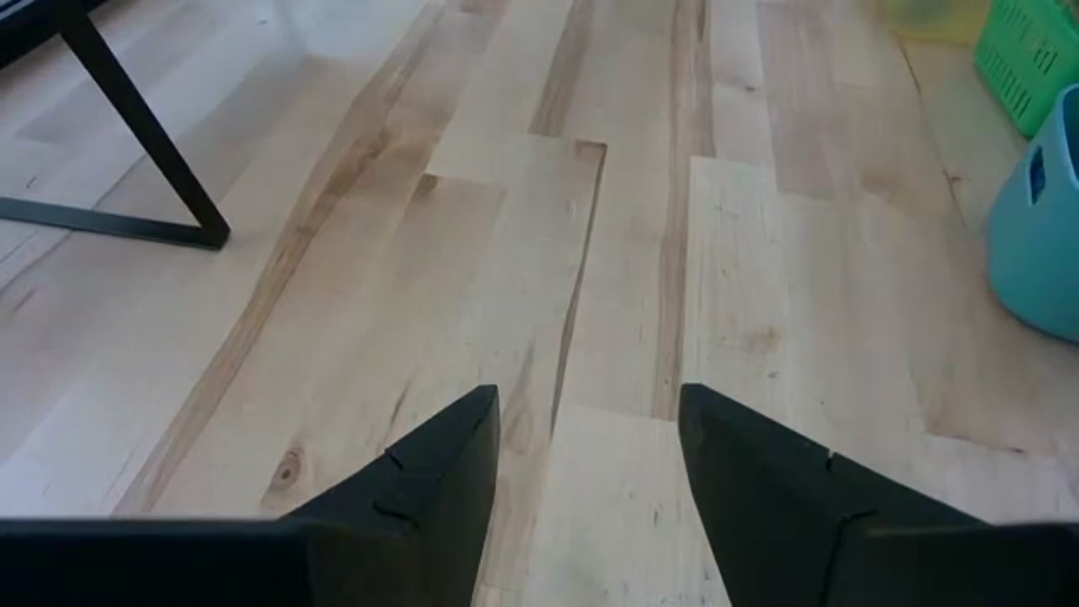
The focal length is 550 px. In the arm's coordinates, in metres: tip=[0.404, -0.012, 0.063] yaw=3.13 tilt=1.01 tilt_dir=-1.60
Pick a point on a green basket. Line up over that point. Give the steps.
Green basket: at (1029, 42)
Going straight down, the gripper lands at: (569, 523)
Error right in the image: about 0.253 m
Error up in the image: about 0.244 m
Image right, in the arm's axes = (cos(yaw), sin(yaw)) = (cos(3.13), sin(3.13)) = (-1.000, 0.012)
Image up, in the arm's axes = (-sin(yaw), cos(yaw)) = (-0.012, -1.000)
Move = error right * image right + error up * image up = 0.253 * (-1.000, 0.012) + 0.244 * (-0.012, -1.000) = (-0.256, -0.241) m
Goal = tip + move = (0.404, -0.012) + (-0.256, -0.241) = (0.148, -0.253) m
Distance to move = sqrt((-0.256)^2 + (-0.241)^2) = 0.352 m
Already lined up (within 0.02 m)? 0.352 >= 0.02, so no
